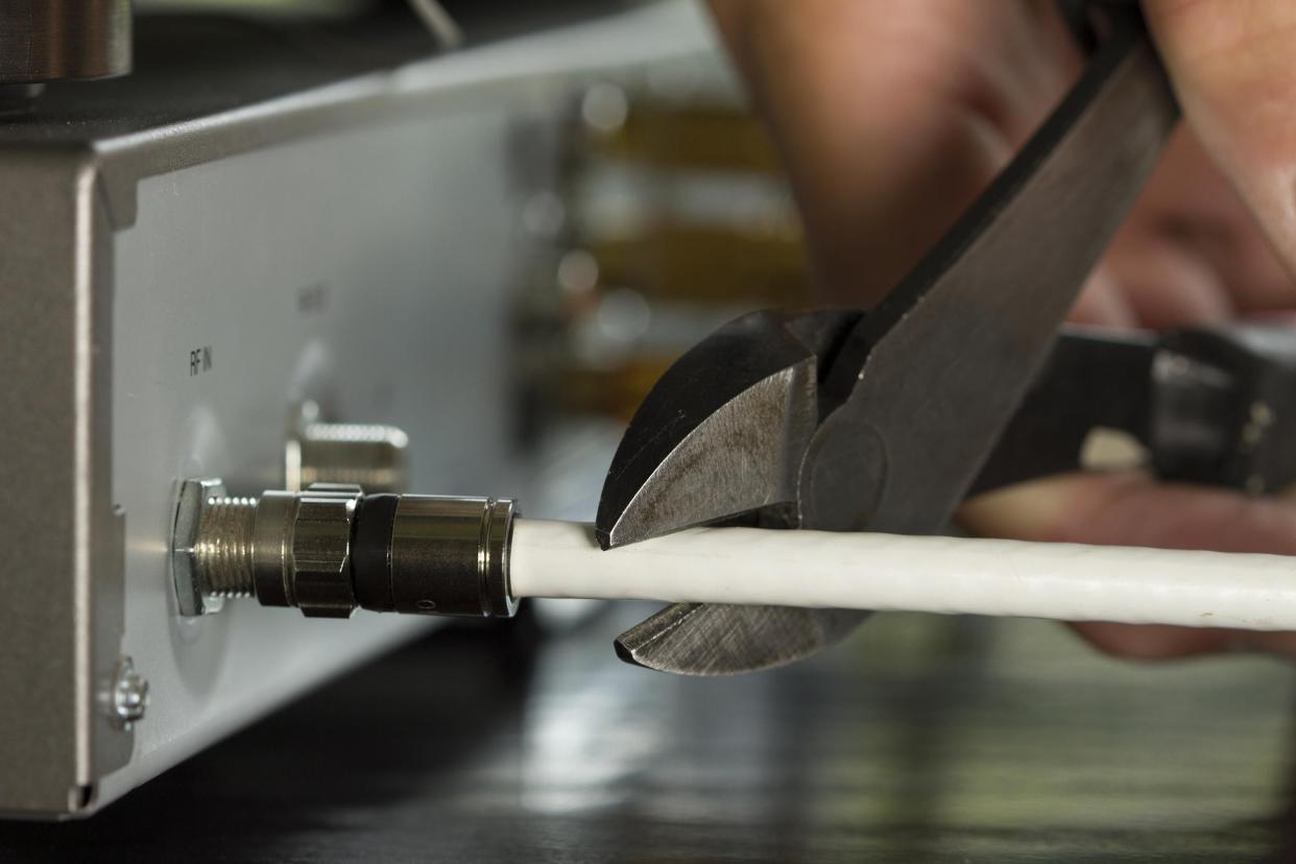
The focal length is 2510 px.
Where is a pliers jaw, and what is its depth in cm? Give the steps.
Location: (722, 432)
Endpoints: (608, 548), (839, 310)
Span in the image = √((839 − 608)² + (548 − 310)²) = 332 px
Physical span ≈ 3.1 cm
Depth = focal length × physical span ÷ span in the image = 2510 × 3.1 ÷ 332 = 23.4 cm
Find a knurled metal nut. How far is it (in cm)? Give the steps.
Location: (325, 551)
Endpoints: (321, 617), (327, 484)
Span in the image = √((327 − 321)² + (617 − 484)²) = 133 px
Physical span ≈ 1.2 cm
Depth = focal length × physical span ÷ span in the image = 2510 × 1.2 ÷ 133 = 22.6 cm
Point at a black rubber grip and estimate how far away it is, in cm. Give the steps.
Location: (374, 552)
Endpoints: (373, 609), (376, 495)
Span in the image = √((376 − 373)² + (609 − 495)²) = 114 px
Physical span ≈ 1.1 cm
Depth = focal length × physical span ÷ span in the image = 2510 × 1.1 ÷ 114 = 24.2 cm
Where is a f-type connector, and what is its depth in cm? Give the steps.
Location: (342, 552)
Endpoints: (171, 547), (508, 557)
Span in the image = √((508 − 171)² + (557 − 547)²) = 337 px
Physical span ≈ 3.1 cm
Depth = focal length × physical span ÷ span in the image = 2510 × 3.1 ÷ 337 = 23.1 cm
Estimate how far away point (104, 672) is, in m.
0.215
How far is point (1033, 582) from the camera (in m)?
0.226
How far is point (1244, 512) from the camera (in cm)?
32.2
